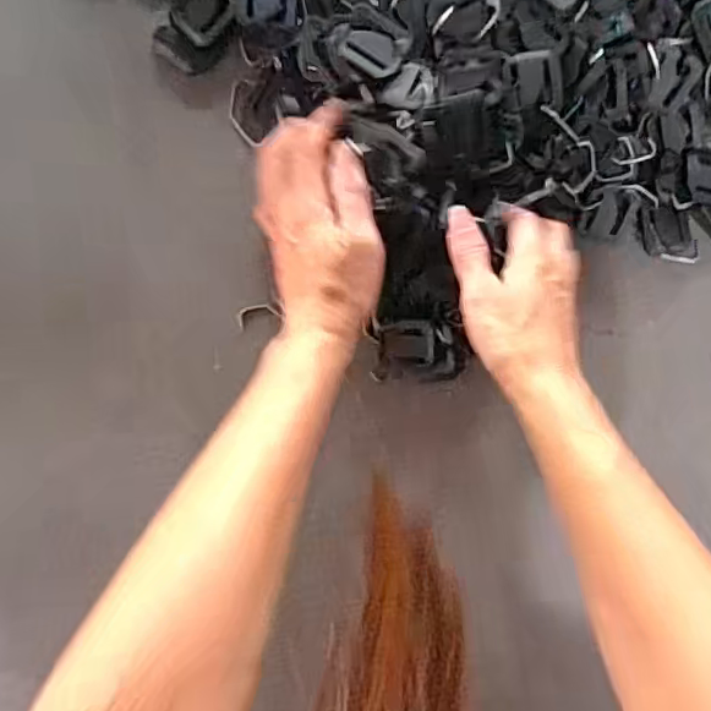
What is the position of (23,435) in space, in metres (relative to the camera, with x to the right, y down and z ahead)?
(-0.207, 0.048, 0.459)

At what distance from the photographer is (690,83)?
40.0 centimetres

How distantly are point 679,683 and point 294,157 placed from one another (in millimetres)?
309

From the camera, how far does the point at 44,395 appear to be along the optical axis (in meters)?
0.459

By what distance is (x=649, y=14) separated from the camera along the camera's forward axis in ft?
1.258

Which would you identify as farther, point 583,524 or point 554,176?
point 554,176

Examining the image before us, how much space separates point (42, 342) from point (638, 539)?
1.204 ft

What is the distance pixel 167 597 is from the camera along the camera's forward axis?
281 mm

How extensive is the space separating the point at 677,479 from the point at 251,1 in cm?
40.7

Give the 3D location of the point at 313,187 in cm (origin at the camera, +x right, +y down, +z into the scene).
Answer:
(-2.3, -9.4, 38.0)

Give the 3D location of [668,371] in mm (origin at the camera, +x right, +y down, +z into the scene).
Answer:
(209, 11, 447)

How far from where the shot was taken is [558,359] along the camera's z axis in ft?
1.125

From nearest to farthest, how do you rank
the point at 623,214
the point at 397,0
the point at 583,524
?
1. the point at 583,524
2. the point at 397,0
3. the point at 623,214

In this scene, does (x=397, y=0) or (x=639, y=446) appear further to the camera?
(x=639, y=446)

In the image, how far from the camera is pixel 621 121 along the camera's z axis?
1.315 feet

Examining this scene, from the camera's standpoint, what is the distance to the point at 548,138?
0.399 meters

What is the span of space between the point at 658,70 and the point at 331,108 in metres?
0.201

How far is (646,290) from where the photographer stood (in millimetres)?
441

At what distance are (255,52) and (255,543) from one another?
290 mm

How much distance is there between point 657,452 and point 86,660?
353mm

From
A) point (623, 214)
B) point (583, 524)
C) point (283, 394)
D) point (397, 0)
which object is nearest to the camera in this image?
point (583, 524)

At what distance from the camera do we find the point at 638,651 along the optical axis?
0.276 metres

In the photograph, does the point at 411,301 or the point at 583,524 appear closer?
the point at 583,524
